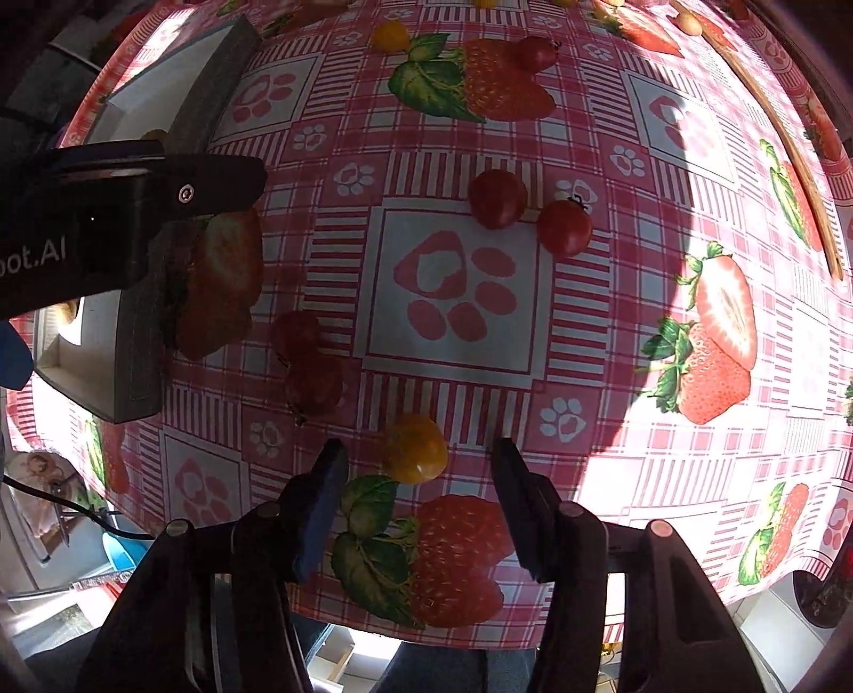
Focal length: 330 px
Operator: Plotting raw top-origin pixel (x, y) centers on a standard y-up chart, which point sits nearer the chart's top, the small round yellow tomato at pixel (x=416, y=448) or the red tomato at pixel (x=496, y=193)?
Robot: the small round yellow tomato
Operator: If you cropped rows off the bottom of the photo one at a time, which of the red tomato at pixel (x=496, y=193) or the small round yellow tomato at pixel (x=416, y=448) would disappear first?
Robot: the small round yellow tomato
